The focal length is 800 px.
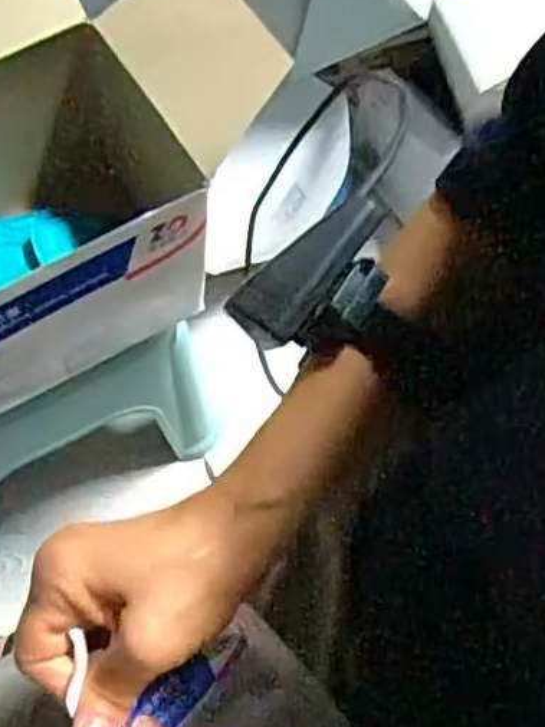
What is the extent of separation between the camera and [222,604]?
12.08 inches

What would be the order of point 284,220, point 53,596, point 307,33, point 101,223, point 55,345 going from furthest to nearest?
point 284,220 → point 307,33 → point 101,223 → point 55,345 → point 53,596

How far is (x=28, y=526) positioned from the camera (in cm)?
94.3

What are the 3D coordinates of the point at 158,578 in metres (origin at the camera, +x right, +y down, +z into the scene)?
(-0.044, 0.084, 0.301)

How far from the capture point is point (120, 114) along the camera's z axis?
0.688 m

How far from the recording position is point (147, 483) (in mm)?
999

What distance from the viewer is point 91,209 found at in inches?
30.07

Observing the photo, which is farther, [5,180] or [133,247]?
[5,180]

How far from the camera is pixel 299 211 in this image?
40.46 inches

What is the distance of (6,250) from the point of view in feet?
2.425

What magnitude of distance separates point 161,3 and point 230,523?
49.0 centimetres

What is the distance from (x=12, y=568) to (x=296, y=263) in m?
0.733

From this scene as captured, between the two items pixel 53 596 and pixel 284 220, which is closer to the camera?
pixel 53 596

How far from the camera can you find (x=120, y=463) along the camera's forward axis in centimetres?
99.9

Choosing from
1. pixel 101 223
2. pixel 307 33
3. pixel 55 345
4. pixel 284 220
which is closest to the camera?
pixel 55 345

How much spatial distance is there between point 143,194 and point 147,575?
0.528 metres

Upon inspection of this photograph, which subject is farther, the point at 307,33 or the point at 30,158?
the point at 307,33

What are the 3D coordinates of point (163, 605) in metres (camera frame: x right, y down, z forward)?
(-0.042, 0.094, 0.298)

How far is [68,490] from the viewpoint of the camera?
3.202 feet

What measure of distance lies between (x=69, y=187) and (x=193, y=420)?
14.21 inches

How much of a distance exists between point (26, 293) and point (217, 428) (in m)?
0.465

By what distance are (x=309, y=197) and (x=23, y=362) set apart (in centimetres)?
49.2

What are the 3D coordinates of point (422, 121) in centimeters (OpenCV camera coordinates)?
(16.8, -27.9, 101.7)
